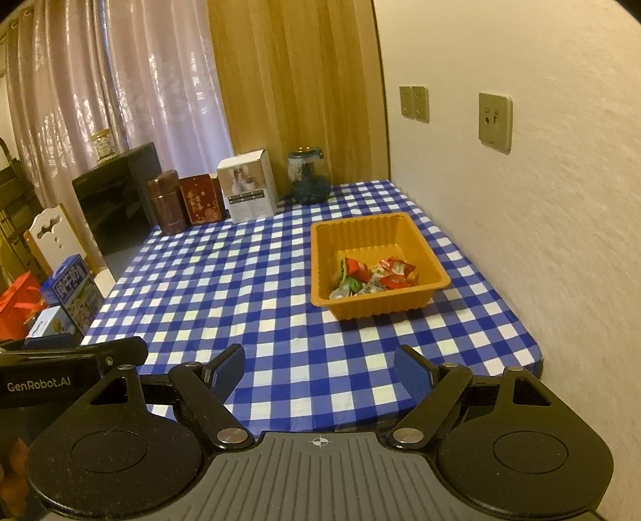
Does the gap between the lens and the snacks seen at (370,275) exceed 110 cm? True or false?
False
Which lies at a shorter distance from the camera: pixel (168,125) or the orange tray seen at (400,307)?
The orange tray seen at (400,307)
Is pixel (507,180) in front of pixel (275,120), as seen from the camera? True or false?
True
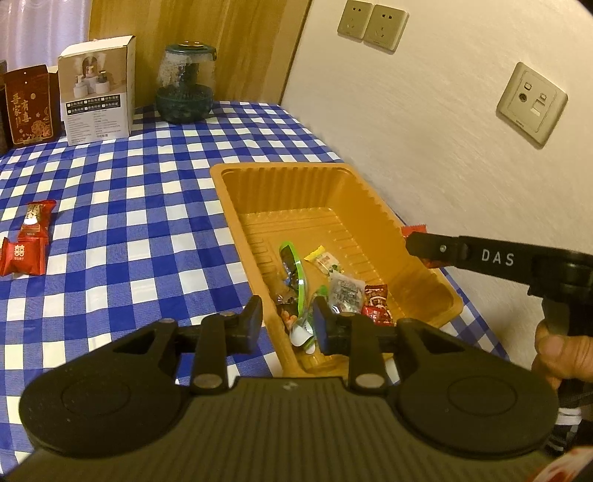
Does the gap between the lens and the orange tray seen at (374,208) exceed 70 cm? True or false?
False
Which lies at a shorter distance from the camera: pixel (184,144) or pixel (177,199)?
Pixel (177,199)
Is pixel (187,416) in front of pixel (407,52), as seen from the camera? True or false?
True
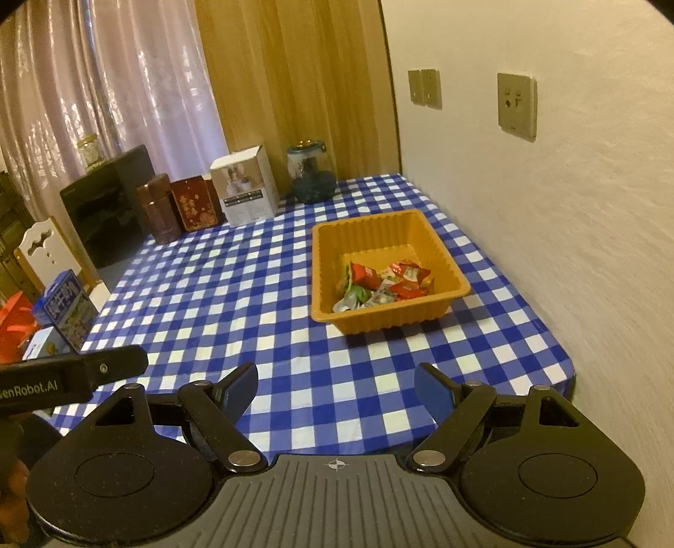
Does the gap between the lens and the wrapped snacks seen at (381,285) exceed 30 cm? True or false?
True
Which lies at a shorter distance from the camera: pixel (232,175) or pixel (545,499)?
Pixel (545,499)
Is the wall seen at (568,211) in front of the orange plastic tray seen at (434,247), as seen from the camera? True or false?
True
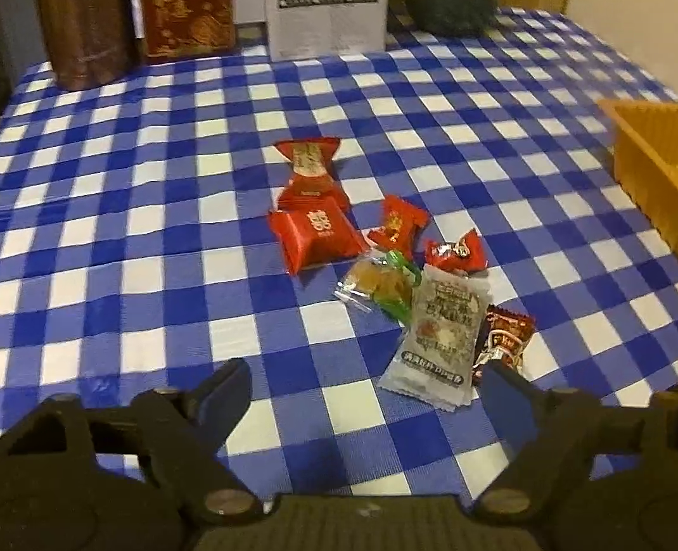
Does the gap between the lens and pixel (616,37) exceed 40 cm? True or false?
True
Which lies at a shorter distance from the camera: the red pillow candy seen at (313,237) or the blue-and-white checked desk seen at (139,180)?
The red pillow candy
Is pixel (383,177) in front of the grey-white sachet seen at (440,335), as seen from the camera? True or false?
False
